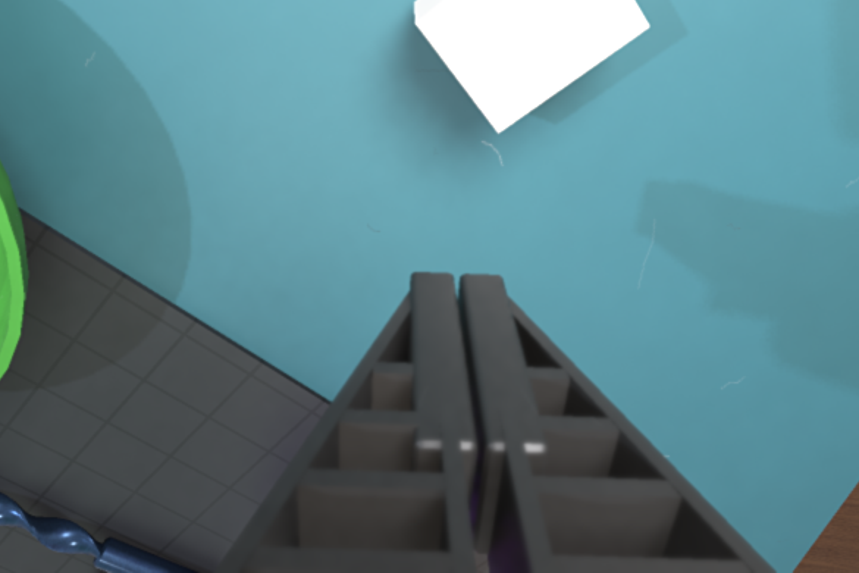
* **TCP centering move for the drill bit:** left 5.7 inches / down 6.5 inches
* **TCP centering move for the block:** right 0.8 inches / up 1.4 inches
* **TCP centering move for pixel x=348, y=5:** left 0.9 inches / up 1.3 inches
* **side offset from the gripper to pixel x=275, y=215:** left 1.8 inches
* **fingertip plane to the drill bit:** 3.5 inches
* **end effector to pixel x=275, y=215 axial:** 3.7 inches
